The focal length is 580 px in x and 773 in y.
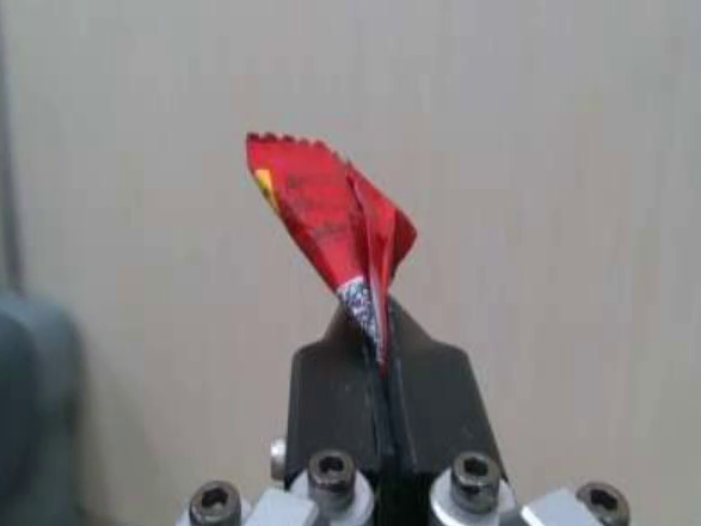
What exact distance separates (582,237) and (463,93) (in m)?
0.166

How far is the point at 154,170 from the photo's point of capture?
77.7 centimetres

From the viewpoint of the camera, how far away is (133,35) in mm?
748

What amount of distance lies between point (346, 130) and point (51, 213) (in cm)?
48.4

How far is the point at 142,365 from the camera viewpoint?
0.853 metres

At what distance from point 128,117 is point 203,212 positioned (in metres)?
0.143

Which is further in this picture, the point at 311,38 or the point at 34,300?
the point at 34,300

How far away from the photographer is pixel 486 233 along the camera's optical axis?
0.648m

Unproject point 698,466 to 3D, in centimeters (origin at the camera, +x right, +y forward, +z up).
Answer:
(36.7, 62.1, -16.2)

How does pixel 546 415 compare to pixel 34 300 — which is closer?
pixel 546 415

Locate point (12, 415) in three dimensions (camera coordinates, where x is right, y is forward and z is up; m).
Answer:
(-0.449, 0.732, -0.151)

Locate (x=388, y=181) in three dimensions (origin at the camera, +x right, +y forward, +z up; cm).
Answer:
(4.2, 67.6, 6.9)

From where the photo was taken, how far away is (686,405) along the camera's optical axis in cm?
61.4

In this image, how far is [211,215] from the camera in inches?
29.97

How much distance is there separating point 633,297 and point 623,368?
0.060 metres

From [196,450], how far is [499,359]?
1.508 ft

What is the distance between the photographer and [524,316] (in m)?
0.652

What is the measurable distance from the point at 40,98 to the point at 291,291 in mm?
431

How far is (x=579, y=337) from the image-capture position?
0.637 m

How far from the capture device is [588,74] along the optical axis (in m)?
0.587
